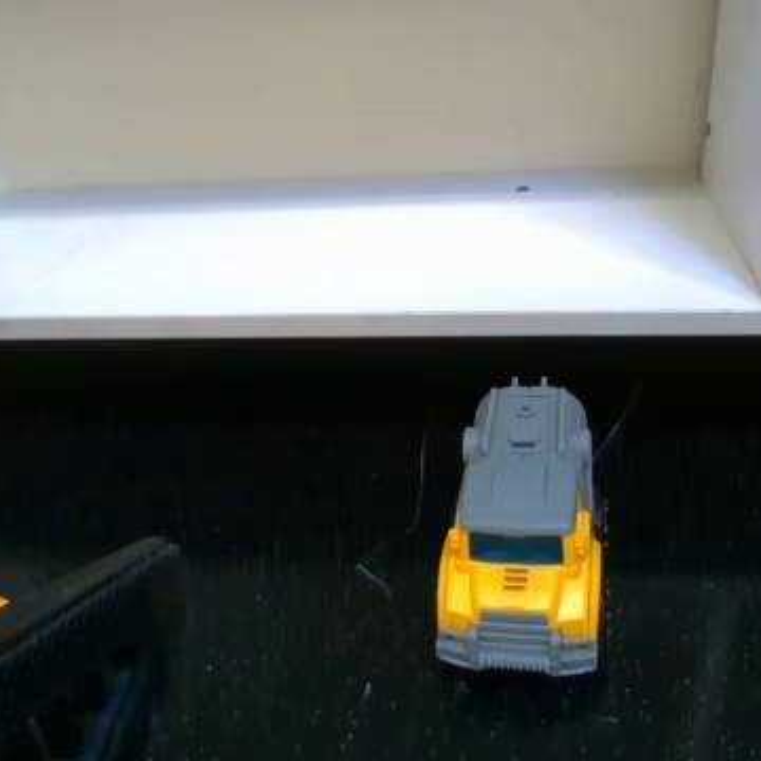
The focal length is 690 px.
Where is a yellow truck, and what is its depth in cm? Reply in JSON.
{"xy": [521, 563], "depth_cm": 23.4}
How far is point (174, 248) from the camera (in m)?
0.388
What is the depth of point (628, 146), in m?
0.447
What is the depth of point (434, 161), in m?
0.466
